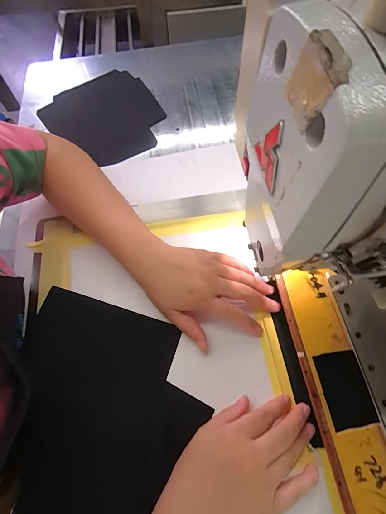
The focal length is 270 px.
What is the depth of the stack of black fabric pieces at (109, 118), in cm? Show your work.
Edge pixels: (50, 133), (149, 90)
Actual size ≈ 18.7 cm
Apparent size = √((149 - 50)² + (133 - 90)²) = 108 px
Depth = focal length · actual size / apparent size = 270 · 18.7 / 108 = 46.8 cm
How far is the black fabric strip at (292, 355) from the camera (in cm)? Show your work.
Edge pixels: (269, 281), (317, 447)
Actual size ≈ 18.9 cm
Apparent size = √((317 - 269)² + (447 - 281)²) = 173 px
Depth = focal length · actual size / apparent size = 270 · 18.9 / 173 = 29.5 cm
